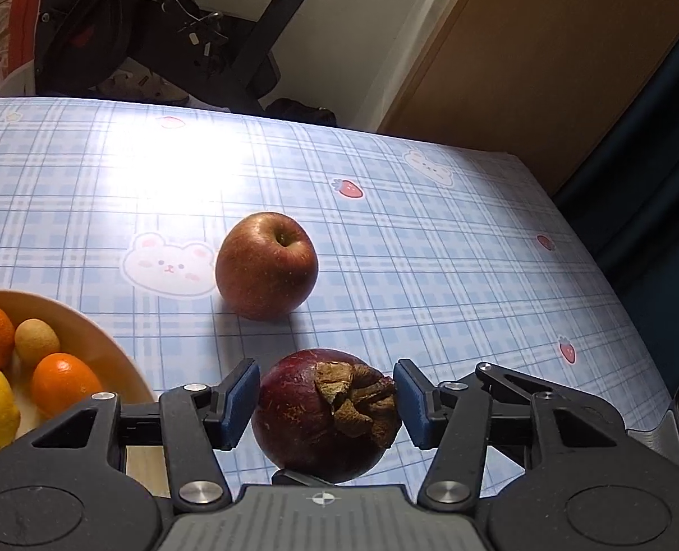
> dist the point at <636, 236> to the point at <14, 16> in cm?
Close to 131.2 cm.
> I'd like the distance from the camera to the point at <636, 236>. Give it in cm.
I'd say 54.9 cm.
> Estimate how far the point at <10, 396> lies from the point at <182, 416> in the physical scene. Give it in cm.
Straight line: 12.7 cm.
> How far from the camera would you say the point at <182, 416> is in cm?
The camera is 8.5 cm from the point at <182, 416>.
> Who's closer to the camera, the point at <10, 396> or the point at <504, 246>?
Pretty sure it's the point at <10, 396>.
